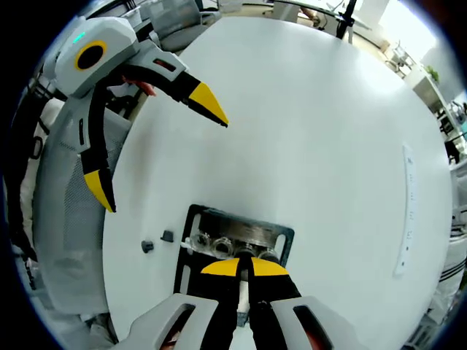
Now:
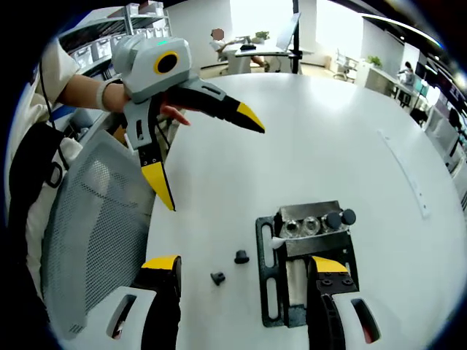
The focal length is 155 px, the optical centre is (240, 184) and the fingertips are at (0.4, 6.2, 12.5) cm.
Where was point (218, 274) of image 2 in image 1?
[147, 244]
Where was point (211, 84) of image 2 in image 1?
[167, 56]
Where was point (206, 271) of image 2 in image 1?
[141, 236]
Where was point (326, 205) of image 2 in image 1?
[257, 231]
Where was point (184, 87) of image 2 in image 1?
[133, 63]
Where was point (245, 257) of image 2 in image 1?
[170, 238]
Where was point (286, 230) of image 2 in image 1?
[195, 239]
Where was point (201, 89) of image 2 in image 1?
[152, 64]
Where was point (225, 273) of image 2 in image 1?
[154, 245]
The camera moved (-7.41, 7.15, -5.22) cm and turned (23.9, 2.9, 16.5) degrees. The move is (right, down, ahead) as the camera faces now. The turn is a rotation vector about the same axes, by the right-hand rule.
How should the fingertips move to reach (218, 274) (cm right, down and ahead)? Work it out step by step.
Match in image 1: (147, 244)
Lens distortion: too large to triangulate
Depth: about 16.7 cm
Right of the camera: about -2.8 cm
Down from the camera: about 11.1 cm
From the fingertips = (right, down, depth) - fingertips = (-2.8, 11.1, 16.7) - (0.4, 6.2, 12.5) = (-3.2, 4.9, 4.2) cm
Would closing now pinch that exact spot? no
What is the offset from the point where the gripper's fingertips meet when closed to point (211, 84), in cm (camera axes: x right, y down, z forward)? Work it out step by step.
Match in image 1: (167, 56)
Lens distortion: too large to triangulate
Depth: about 17.4 cm
Right of the camera: about -4.0 cm
Down from the camera: about -13.4 cm
From the fingertips = (right, down, depth) - fingertips = (-4.0, -13.4, 17.4) - (0.4, 6.2, 12.5) = (-4.4, -19.6, 4.9) cm
Would closing now pinch that exact spot? no
